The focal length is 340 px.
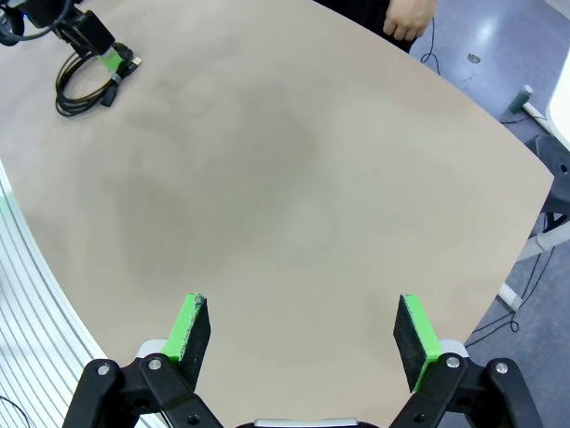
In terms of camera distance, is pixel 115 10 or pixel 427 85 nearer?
pixel 427 85

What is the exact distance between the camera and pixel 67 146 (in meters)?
0.445

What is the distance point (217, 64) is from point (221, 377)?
429 millimetres

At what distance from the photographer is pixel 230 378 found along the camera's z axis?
1.098 feet

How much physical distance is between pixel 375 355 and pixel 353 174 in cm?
21.3

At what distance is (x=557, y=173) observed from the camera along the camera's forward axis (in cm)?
88.6

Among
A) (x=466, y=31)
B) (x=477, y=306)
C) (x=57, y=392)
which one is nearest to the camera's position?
(x=477, y=306)

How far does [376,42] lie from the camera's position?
47.3 cm

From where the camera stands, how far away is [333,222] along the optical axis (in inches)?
15.16

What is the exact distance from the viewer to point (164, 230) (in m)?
0.392

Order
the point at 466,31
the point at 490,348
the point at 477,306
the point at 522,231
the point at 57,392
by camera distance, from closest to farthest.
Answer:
the point at 477,306 < the point at 522,231 < the point at 57,392 < the point at 490,348 < the point at 466,31

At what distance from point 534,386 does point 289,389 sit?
139.1 centimetres

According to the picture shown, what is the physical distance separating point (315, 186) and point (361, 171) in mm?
62

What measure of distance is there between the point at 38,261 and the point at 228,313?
0.467m

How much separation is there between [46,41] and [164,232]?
23.40 inches

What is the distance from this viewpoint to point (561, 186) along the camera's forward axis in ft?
2.861

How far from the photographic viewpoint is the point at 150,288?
0.370 metres

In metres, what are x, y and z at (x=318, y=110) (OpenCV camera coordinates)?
(0.044, -0.138, 0.435)

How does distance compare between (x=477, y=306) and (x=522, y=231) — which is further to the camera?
(x=522, y=231)

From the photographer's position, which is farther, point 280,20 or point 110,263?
point 280,20

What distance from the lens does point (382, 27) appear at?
25.20 inches

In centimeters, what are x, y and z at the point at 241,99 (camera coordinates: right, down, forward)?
(-6.0, -15.9, 44.7)

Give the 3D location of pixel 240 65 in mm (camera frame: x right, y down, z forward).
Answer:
(-67, -222, 468)
